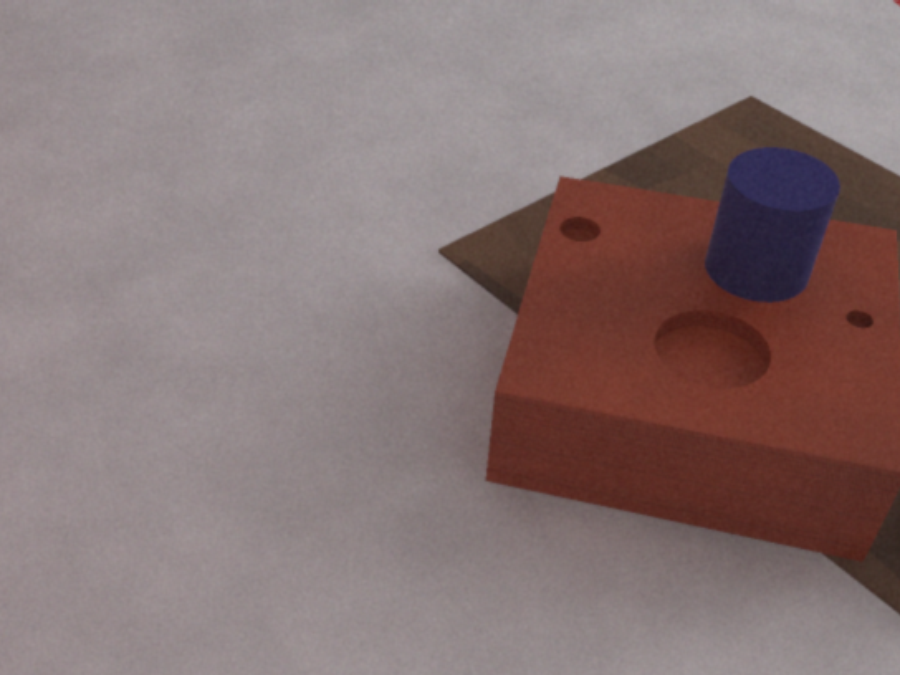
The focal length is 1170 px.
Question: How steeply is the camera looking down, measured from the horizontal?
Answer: About 43 deg

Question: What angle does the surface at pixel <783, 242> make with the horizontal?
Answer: About 90 deg

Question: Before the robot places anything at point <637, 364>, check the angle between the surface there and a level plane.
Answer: About 0 deg

